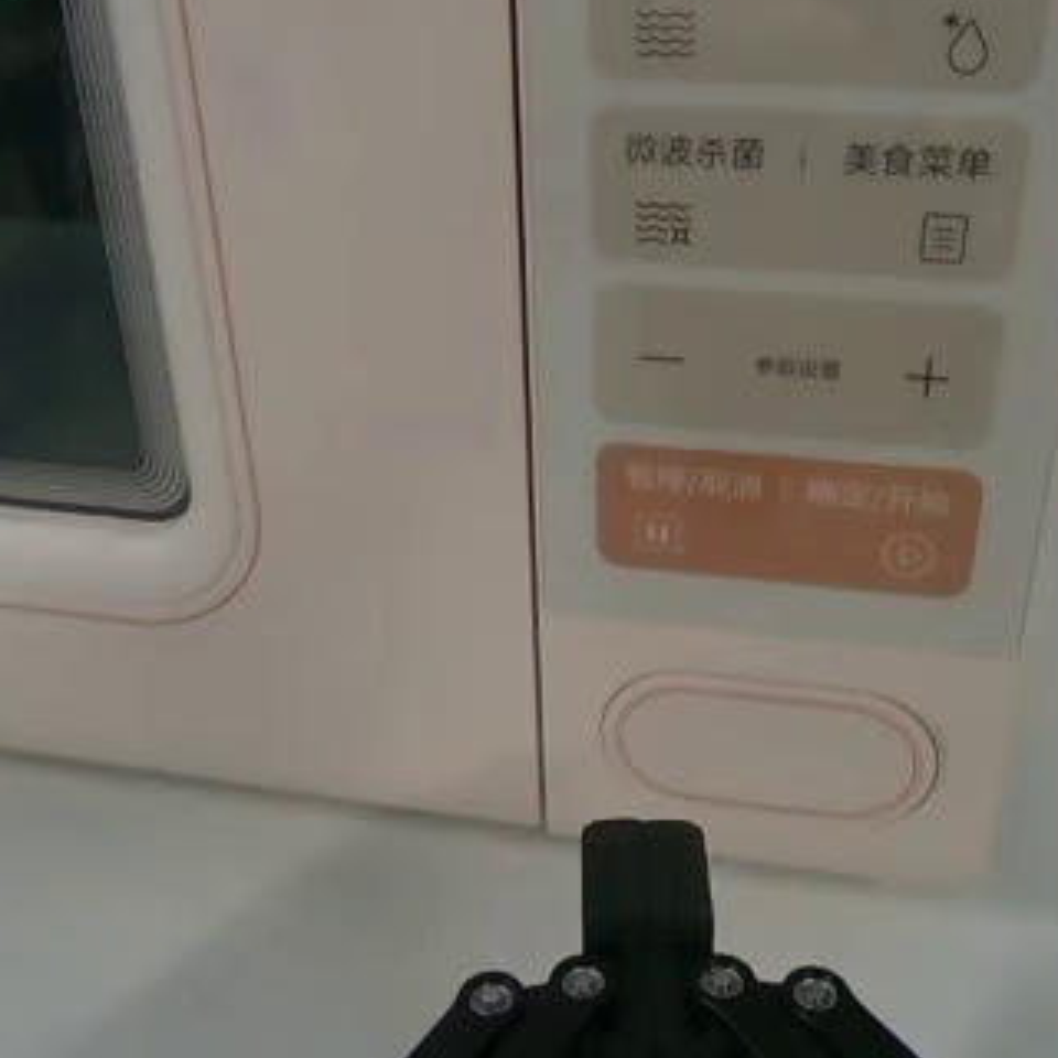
depth from camera for the wide oval button roughly 22.5cm
